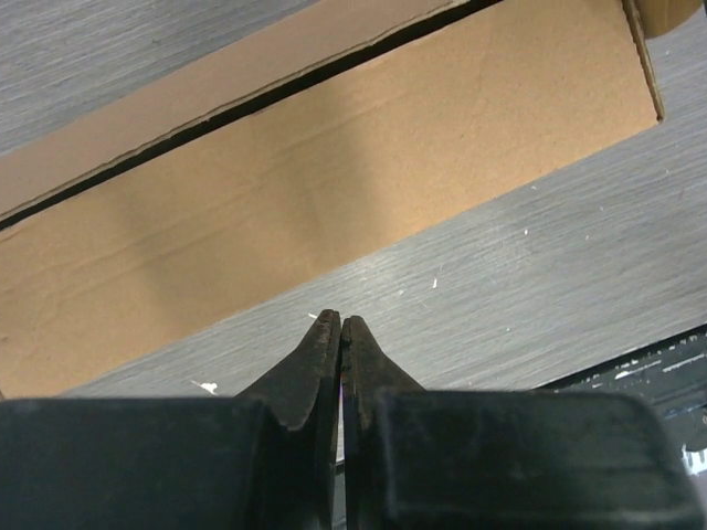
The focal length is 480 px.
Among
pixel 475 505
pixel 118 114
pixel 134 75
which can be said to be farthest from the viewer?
pixel 134 75

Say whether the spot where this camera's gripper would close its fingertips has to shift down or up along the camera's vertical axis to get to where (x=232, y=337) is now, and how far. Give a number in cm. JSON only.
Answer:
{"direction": "down", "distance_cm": 3.6}

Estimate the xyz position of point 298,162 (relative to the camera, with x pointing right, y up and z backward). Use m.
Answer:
(-0.018, 0.034, -0.160)

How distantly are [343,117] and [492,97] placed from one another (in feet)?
0.167

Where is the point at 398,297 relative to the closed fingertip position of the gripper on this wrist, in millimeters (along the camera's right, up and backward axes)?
(39, -6, -217)

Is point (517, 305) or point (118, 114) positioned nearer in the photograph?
point (118, 114)

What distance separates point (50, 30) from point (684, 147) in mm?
455

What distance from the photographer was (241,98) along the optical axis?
15.1cm

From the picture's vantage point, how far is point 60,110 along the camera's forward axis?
0.314 meters

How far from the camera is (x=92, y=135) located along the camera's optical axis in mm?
149

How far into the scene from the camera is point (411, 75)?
15.7 centimetres

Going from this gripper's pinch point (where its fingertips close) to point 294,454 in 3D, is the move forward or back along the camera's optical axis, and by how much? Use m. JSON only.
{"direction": "back", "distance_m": 0.102}

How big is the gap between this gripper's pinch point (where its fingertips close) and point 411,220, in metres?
0.046

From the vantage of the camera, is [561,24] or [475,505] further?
[561,24]

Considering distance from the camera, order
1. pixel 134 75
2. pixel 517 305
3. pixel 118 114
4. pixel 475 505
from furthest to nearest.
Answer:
pixel 517 305 → pixel 134 75 → pixel 118 114 → pixel 475 505

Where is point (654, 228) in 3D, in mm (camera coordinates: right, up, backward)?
(235, 29, -374)

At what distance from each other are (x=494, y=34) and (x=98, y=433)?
166 mm

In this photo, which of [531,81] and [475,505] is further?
[531,81]

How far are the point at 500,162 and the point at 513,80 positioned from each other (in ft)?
0.090

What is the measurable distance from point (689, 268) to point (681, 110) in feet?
0.408

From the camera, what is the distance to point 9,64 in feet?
1.000

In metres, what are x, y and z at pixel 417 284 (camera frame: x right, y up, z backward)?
(0.048, -0.015, -0.365)

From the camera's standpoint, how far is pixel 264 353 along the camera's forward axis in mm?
365

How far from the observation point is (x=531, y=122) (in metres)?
0.164

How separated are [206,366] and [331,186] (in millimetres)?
249

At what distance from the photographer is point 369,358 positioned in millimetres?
103

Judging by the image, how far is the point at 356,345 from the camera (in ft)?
0.367
